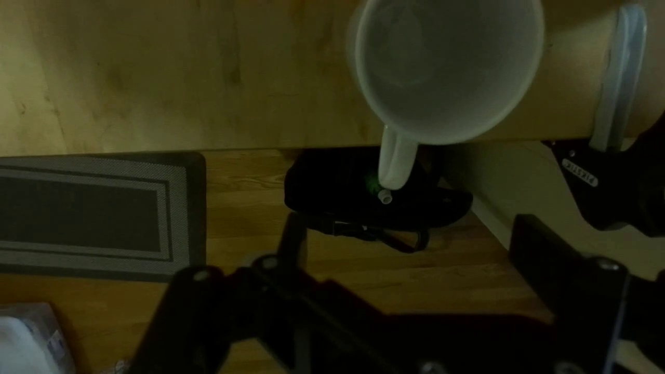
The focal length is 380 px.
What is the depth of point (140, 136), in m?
0.27
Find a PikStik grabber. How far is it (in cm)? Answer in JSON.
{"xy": [613, 182], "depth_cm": 26.1}
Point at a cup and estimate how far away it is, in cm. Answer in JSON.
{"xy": [452, 67], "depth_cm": 23.4}
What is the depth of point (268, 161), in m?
1.16
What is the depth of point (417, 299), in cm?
140.8
